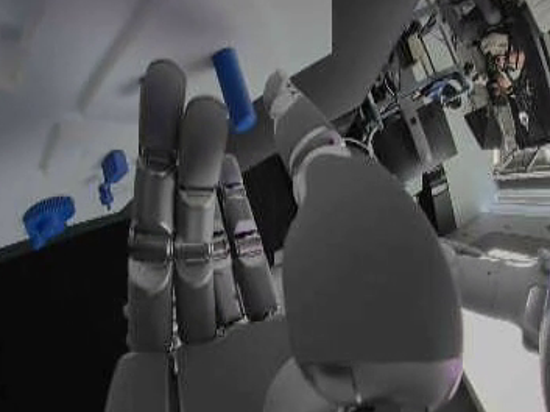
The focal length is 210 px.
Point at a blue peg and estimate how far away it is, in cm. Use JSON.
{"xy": [232, 88], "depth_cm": 11.6}
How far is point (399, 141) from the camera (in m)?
1.12
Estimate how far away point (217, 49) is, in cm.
11.9
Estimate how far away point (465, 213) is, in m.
2.52
